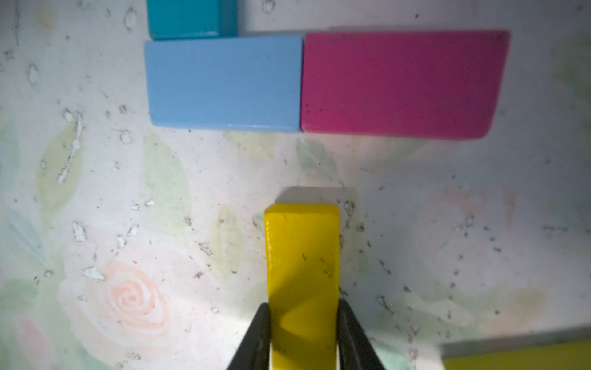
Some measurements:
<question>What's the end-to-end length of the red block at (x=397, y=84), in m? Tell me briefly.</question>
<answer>Looks like 0.058 meters.</answer>
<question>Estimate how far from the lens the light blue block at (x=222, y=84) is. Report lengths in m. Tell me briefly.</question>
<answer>Close to 0.073 meters.</answer>
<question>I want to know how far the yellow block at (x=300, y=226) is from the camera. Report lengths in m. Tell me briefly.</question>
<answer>0.079 meters or so.</answer>
